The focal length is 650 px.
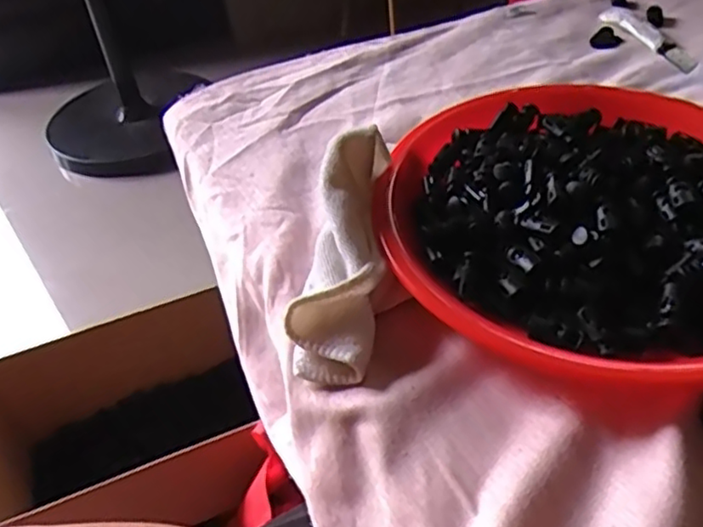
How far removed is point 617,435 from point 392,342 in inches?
4.57

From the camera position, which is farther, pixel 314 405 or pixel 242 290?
pixel 242 290

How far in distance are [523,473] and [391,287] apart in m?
0.124

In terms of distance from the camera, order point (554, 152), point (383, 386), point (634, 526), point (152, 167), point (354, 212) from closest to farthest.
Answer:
point (634, 526)
point (383, 386)
point (354, 212)
point (554, 152)
point (152, 167)

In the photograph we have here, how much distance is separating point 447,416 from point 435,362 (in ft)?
0.101

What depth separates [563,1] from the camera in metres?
0.630

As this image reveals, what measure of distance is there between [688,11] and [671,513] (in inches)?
19.80

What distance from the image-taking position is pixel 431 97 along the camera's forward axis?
1.755ft

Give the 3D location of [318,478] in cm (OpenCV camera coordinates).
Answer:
(-1.6, 10.5, 31.8)

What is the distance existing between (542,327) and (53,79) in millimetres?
1661

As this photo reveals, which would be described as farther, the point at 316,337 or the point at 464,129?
the point at 464,129

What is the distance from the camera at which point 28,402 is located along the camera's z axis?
794 mm

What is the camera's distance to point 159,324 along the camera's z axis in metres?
0.841

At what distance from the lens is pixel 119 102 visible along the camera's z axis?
1.402 meters

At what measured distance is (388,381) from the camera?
331mm

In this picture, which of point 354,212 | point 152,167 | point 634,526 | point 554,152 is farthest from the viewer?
point 152,167

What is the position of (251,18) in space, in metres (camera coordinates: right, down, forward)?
(-0.241, -0.590, 1.564)

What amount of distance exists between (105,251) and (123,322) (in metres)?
0.439

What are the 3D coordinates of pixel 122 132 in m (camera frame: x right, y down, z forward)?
(-0.503, -0.289, 1.426)

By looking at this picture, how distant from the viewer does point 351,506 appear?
1.011ft

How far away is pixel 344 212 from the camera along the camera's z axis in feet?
1.185

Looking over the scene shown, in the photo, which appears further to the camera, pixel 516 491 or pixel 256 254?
pixel 256 254

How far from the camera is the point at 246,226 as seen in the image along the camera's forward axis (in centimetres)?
42.6
